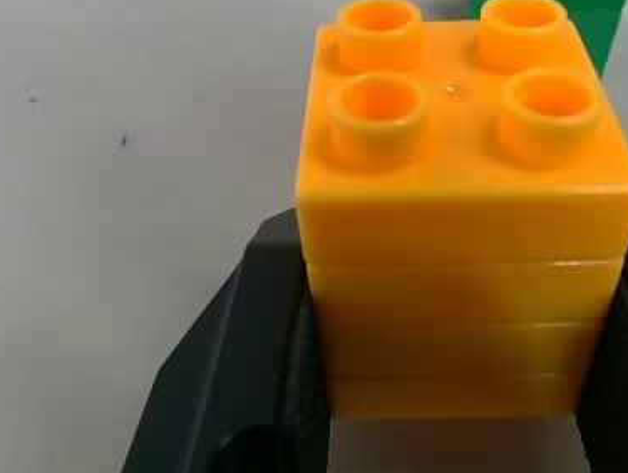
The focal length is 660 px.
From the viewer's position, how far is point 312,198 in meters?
0.07

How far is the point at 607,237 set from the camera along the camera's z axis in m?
0.06

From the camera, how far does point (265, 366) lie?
0.209 feet

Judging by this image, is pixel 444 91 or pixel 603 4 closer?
pixel 444 91

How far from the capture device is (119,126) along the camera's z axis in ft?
0.45

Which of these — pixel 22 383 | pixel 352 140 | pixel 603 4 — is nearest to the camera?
pixel 352 140

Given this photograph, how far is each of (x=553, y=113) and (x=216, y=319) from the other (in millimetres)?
42

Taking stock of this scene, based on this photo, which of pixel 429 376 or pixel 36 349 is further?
pixel 36 349

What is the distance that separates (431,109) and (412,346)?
2.7 cm

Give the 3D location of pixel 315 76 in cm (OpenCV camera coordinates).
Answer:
(0.0, -1.9, 7.8)

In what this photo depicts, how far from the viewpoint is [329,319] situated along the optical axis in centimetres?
7.5

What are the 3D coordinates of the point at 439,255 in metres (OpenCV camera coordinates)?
(0.013, 0.002, 0.067)

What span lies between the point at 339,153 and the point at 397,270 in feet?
0.04

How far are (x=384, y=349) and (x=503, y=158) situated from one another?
2.7cm

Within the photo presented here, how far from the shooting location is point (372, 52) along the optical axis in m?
0.08

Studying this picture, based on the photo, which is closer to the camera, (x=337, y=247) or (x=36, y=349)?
(x=337, y=247)

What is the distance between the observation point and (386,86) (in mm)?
69

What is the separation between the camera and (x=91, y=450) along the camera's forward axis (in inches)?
3.60

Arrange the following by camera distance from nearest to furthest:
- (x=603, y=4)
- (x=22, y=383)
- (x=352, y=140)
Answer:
(x=352, y=140) < (x=22, y=383) < (x=603, y=4)

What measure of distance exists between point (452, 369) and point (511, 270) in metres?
0.02

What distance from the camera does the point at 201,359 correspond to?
0.07 metres

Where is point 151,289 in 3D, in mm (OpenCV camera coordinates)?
(-25, 8, 106)
